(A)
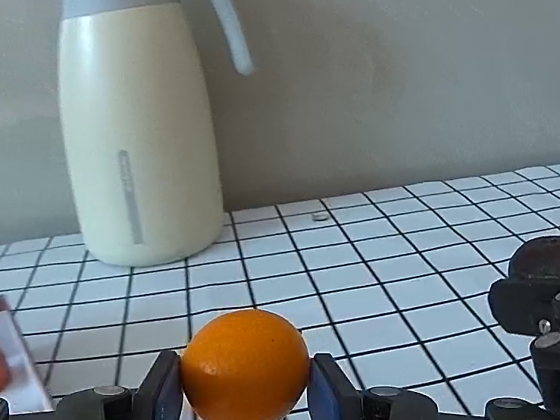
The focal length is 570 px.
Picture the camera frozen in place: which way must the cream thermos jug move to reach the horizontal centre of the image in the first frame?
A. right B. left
A
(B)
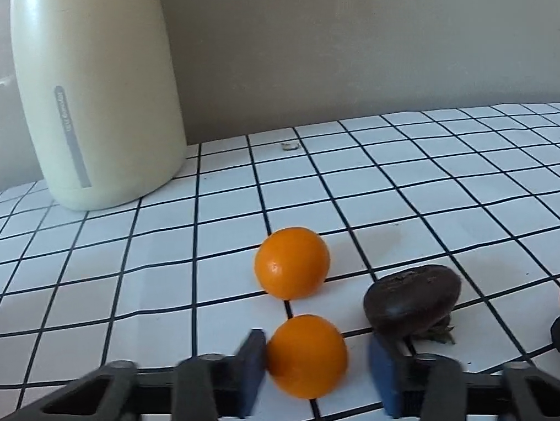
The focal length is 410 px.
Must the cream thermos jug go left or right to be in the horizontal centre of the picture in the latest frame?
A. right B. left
A
